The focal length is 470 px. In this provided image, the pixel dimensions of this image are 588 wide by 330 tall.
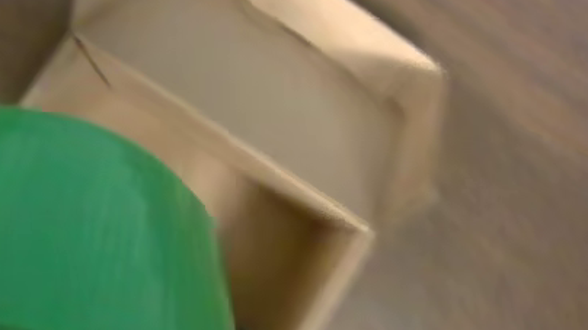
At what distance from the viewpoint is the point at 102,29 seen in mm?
256

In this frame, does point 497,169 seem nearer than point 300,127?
No

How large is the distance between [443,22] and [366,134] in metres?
0.135

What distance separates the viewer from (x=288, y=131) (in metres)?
0.276

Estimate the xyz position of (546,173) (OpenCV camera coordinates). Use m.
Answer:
(0.192, 0.007, 0.393)

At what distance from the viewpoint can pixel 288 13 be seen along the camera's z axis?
0.331 meters

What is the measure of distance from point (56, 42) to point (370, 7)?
0.774 feet

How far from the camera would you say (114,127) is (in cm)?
32.8

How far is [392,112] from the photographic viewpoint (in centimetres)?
35.3

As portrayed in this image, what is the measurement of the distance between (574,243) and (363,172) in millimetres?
214

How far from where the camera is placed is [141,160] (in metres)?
0.093

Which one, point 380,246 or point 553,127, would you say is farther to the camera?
point 553,127

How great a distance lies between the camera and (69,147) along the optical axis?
8.2 cm

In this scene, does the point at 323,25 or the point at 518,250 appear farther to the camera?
the point at 518,250

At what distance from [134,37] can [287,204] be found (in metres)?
0.159

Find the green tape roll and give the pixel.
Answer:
(12, 230)

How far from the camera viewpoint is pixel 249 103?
0.275 m

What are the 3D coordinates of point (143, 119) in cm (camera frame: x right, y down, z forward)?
(-11.0, -3.3, 33.4)

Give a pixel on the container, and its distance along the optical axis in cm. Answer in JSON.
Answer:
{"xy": [264, 86], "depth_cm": 28.9}
